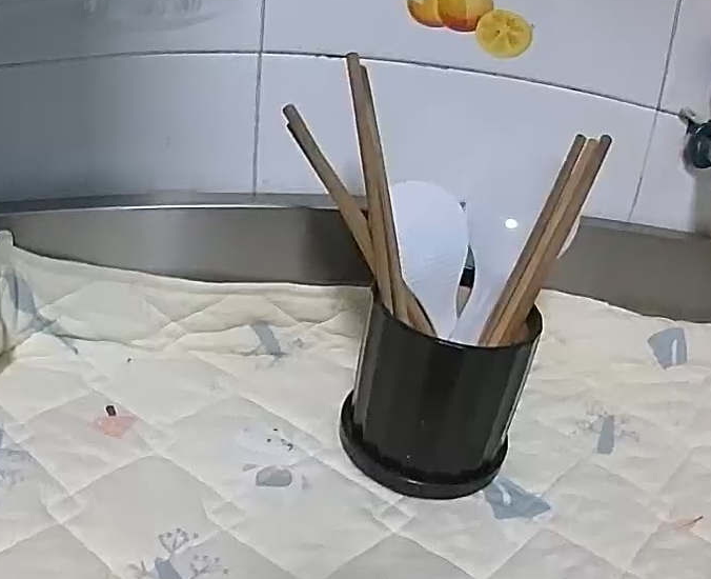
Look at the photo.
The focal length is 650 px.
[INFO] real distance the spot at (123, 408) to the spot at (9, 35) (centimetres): 28.0
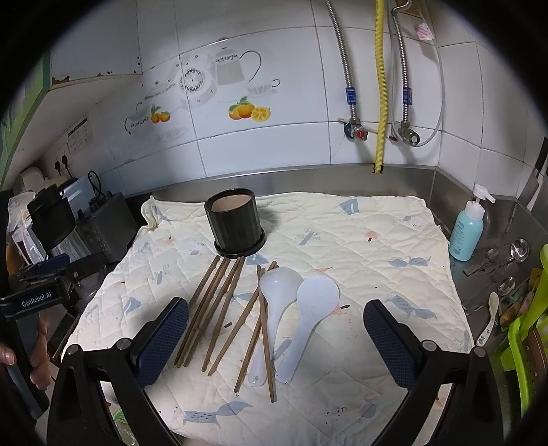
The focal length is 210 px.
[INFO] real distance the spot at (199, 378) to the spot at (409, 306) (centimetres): 32.7
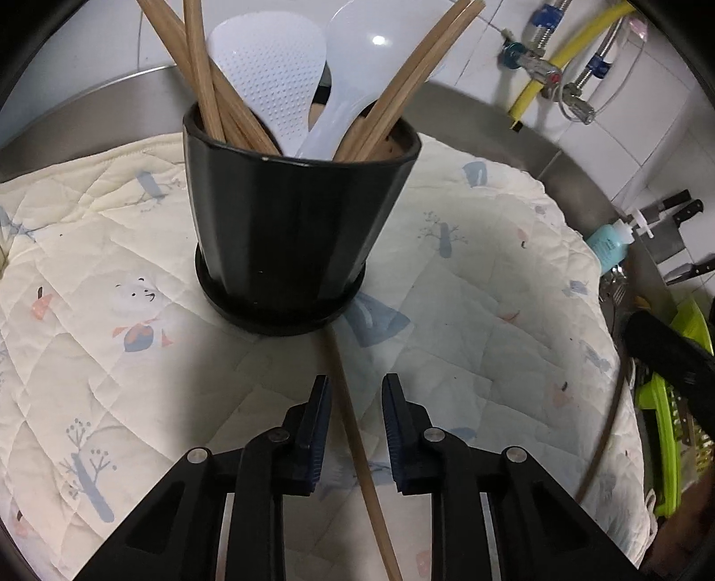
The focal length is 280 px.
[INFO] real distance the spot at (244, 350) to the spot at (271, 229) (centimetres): 8.3
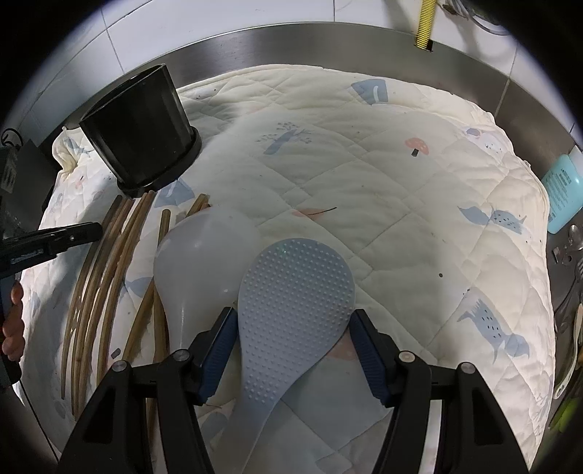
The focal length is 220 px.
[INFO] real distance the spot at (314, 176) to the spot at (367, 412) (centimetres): 17.4
